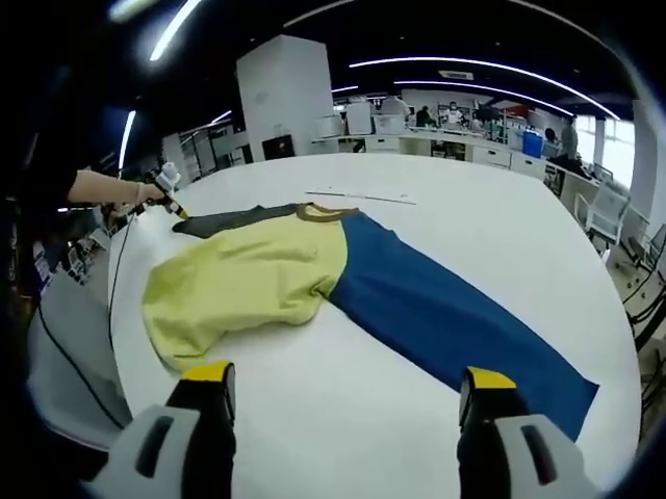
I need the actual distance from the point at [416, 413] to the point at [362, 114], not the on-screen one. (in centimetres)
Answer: 259.5 cm or so.
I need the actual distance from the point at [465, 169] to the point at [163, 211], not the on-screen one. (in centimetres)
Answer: 136.8 cm or so.
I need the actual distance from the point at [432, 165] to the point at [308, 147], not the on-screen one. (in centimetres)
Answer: 252.0 cm or so.
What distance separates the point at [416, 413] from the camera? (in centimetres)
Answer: That's 12.6 cm.
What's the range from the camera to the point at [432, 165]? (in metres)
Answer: Estimated at 0.710 m.
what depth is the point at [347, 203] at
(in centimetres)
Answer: The point at [347, 203] sits about 45.5 cm away.
